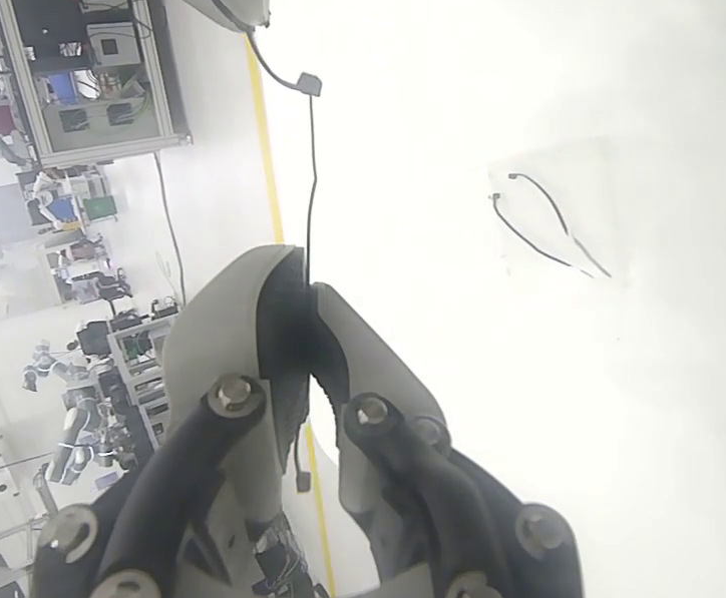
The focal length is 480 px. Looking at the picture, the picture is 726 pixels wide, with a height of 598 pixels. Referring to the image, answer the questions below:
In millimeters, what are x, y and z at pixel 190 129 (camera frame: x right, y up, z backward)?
(-1150, 1134, -3078)

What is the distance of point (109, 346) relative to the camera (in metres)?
4.76

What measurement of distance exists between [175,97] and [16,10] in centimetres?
102.7

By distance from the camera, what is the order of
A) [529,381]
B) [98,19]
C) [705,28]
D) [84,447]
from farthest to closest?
[84,447]
[98,19]
[529,381]
[705,28]

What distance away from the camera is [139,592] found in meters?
0.06

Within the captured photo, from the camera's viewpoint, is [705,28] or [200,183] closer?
[705,28]

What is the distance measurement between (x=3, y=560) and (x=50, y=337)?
8.273 feet

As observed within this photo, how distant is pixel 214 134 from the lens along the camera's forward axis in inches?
108.01

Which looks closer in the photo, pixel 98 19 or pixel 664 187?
pixel 664 187

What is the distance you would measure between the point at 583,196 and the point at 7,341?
22.321ft

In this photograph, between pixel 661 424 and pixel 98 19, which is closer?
pixel 661 424

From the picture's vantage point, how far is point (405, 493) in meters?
0.08

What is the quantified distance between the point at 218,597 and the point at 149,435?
391.1 cm

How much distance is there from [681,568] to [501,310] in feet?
0.68

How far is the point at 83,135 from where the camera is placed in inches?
109.95

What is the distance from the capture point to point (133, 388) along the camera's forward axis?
3849 millimetres

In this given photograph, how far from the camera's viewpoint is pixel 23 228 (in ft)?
18.35

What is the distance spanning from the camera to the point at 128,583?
6.1cm

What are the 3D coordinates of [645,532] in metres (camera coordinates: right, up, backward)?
(0.194, -0.161, -0.342)

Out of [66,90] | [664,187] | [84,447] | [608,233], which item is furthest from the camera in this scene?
[84,447]

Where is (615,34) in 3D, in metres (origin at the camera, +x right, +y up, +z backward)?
(0.137, 0.144, -0.266)

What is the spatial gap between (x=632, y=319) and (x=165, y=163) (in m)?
4.13

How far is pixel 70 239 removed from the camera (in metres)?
5.98
